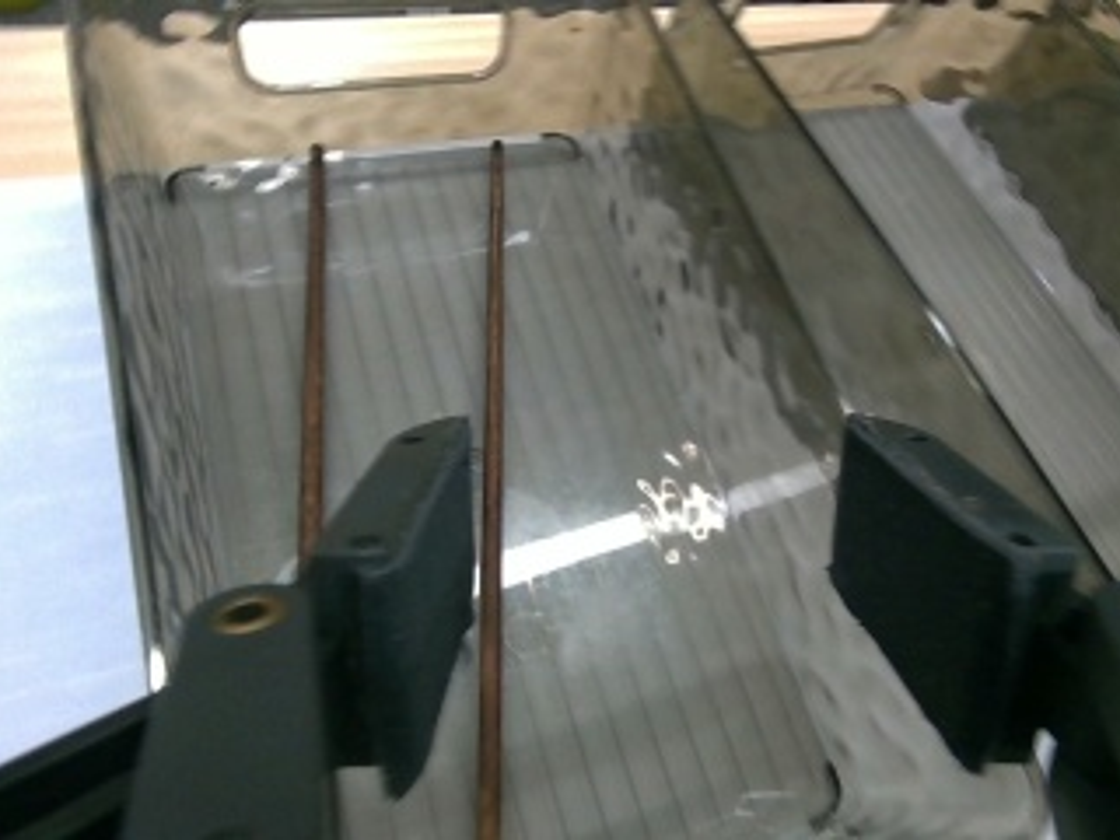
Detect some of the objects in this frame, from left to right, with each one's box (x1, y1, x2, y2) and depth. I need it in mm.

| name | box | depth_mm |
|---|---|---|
| clear plastic bin | [74, 0, 1074, 840] | 237 |
| brown wooden stick | [298, 144, 326, 574] | 229 |

